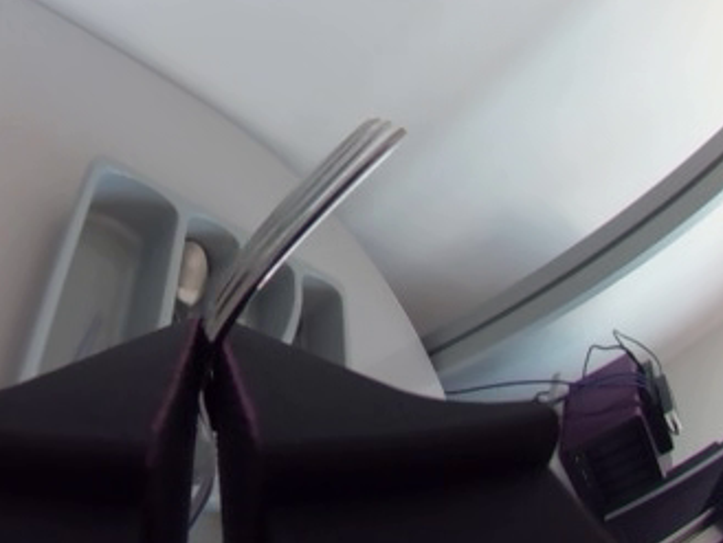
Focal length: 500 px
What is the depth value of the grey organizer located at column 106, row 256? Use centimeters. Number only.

37.9

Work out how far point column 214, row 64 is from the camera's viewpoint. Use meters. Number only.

0.576

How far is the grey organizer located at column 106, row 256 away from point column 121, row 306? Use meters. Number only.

0.048

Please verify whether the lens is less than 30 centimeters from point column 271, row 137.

no

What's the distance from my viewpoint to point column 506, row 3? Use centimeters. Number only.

56.6

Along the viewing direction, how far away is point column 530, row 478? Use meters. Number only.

0.049

